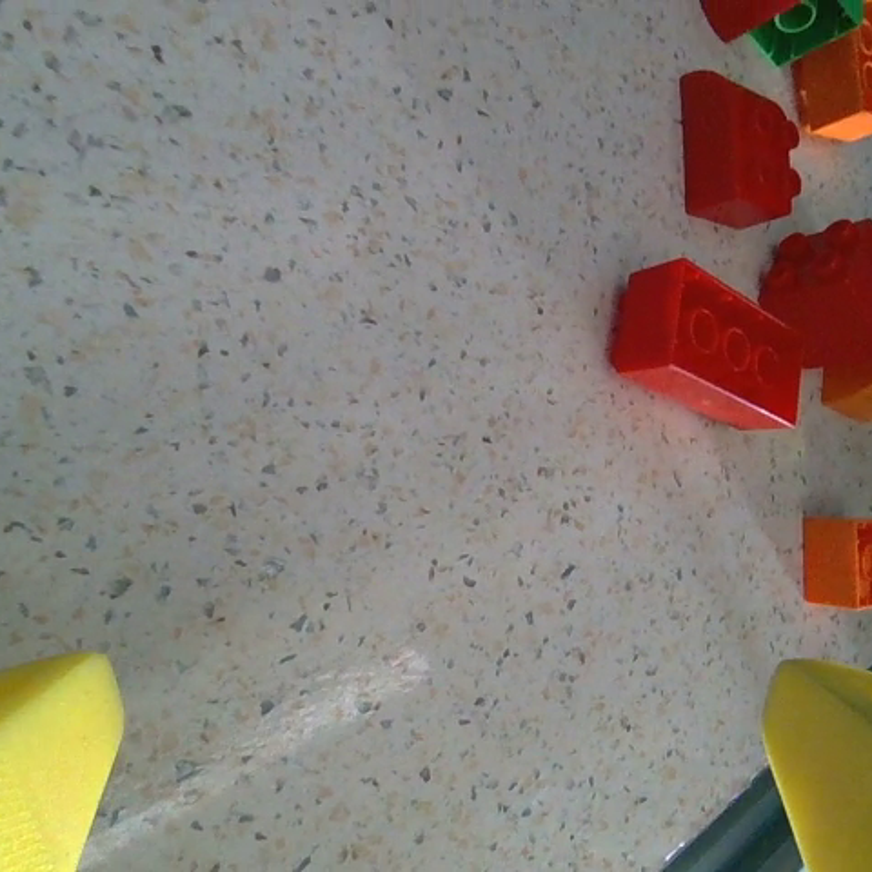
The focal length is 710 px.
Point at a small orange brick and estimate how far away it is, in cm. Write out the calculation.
Pixel: (851, 560)
Edges: (851, 518), (851, 609)
Size in the image = 609 - 518 = 91 px
True size ~ 3.2 cm
Distance from the camera = focal length * true size / size in the image = 710 * 3.2 / 91 = 25.0 cm
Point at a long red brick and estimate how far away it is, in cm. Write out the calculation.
Pixel: (707, 342)
Edges: (685, 405), (740, 294)
Size in the image = sqrt((740 - 685)**2 + (405 - 294)**2) = 124 px
True size ~ 3.6 cm
Distance from the camera = focal length * true size / size in the image = 710 * 3.6 / 124 = 20.6 cm
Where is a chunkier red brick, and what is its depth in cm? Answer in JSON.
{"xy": [836, 293], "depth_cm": 23.6}
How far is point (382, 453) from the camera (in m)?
0.165
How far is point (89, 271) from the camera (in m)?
0.132
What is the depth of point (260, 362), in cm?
14.9
